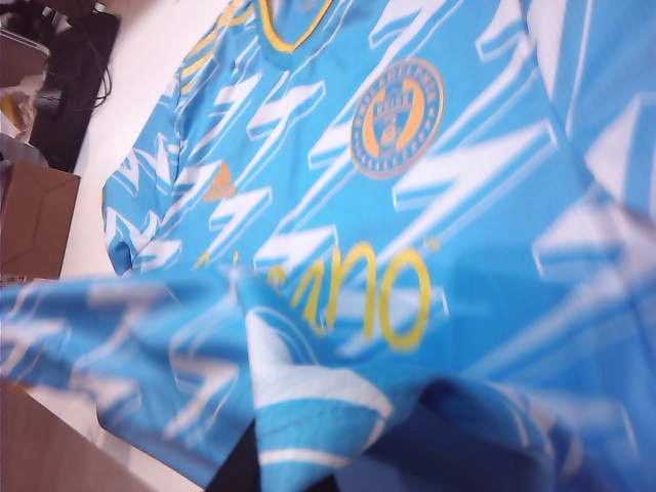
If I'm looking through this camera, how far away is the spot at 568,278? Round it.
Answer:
0.20 metres
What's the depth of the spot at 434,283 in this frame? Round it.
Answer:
0.25 metres
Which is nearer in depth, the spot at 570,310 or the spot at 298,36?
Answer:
the spot at 570,310
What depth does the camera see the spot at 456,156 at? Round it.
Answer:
0.25 metres
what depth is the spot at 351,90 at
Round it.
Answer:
0.33 metres
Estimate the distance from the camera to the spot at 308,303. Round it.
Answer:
0.31 metres
